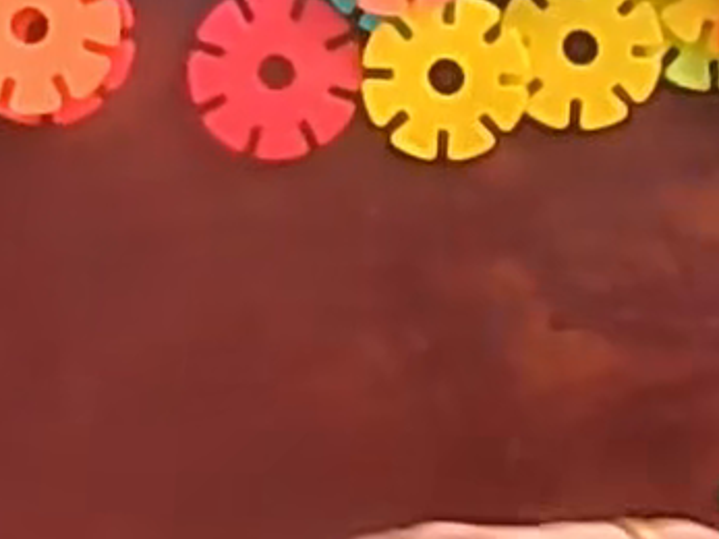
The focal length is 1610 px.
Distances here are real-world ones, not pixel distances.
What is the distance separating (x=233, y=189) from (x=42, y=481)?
0.214 feet

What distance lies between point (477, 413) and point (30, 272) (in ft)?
0.29

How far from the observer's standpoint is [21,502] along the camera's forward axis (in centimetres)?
30.9

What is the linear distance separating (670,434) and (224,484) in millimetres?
86

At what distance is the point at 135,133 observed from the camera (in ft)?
1.02

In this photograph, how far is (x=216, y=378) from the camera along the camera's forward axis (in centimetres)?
31.2

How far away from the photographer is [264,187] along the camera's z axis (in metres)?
0.31

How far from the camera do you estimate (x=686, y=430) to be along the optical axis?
310mm

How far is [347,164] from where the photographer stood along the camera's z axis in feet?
1.02

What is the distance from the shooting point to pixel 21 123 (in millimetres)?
308

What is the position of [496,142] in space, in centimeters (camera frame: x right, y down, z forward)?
(2.7, -2.5, 31.3)

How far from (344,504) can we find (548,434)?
41 millimetres

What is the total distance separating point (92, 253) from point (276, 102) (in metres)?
0.04

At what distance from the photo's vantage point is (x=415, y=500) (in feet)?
1.01

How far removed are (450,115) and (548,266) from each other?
0.04 metres

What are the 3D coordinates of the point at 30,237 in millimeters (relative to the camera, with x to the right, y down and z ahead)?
(-62, -6, 311)

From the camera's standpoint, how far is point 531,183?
1.033ft

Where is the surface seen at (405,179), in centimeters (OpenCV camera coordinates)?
(0.9, -1.7, 31.3)
